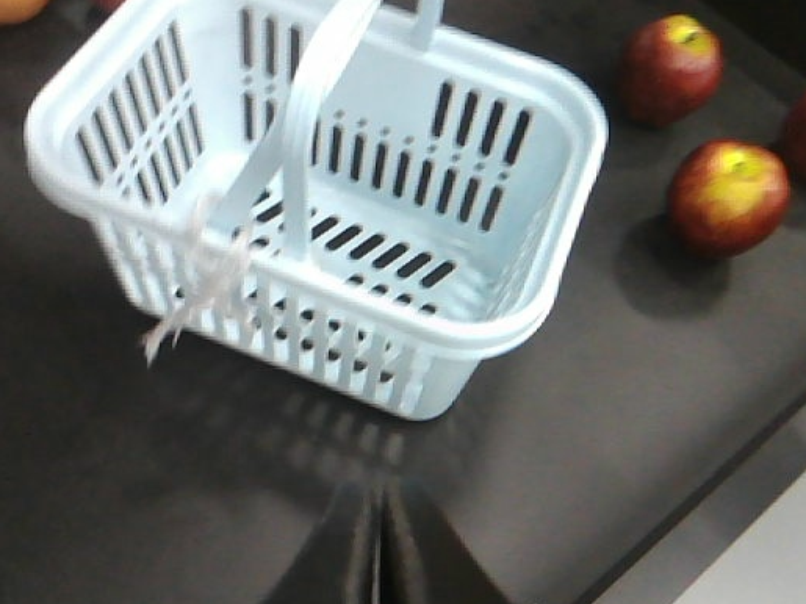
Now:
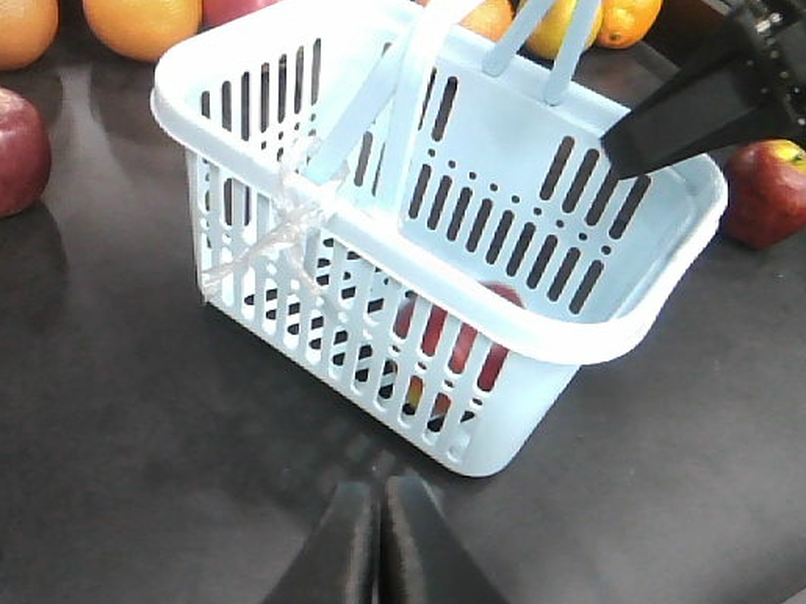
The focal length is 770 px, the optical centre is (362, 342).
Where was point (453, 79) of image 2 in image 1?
hidden
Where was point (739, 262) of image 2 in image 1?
[642, 147]
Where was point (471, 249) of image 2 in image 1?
[377, 186]
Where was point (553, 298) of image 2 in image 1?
[462, 220]
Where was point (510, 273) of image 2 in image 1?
[419, 203]
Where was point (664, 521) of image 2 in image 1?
[582, 432]
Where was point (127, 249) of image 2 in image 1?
[44, 257]
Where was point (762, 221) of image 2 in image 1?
[662, 106]
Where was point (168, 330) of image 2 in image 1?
[103, 339]
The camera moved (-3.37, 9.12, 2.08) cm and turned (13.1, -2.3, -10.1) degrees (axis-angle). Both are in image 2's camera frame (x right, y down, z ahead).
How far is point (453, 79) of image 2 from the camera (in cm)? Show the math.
Same point in image 1: hidden, so can't triangulate
Estimated depth ≈ 48.0 cm
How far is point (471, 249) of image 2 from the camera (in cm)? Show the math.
Same point in image 1: (377, 186)
Lens distortion: small
Corrected for the turn = (377, 186) rotated by (-13.1, 2.3, 10.1) degrees = (419, 371)
Shift in y = 371 − 249 = 122 px
Pixels from centre = 371 − 342 = 29 px
Depth = (focal length × move down − pixels from centre × move ahead) ÷ shift = (770 × 9.12 − 29 × 2.08) ÷ 122 = (7022.4 − 60.32) ÷ 122 = 6962.08 ÷ 122 = 57.1 cm
